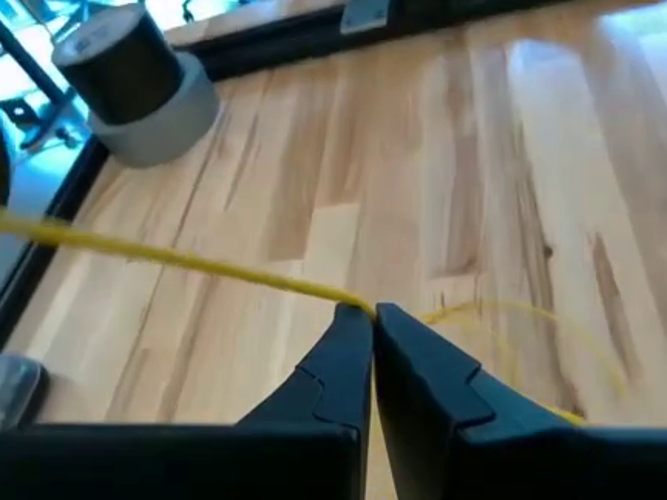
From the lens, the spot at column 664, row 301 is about 28.6 centimeters away.
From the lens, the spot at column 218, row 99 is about 58.3 centimeters away.
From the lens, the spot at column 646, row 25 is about 43.2 centimeters away.
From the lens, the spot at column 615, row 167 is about 35.2 centimeters away.
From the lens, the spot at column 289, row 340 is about 34.8 centimeters away.
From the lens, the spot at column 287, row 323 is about 35.7 centimeters away.
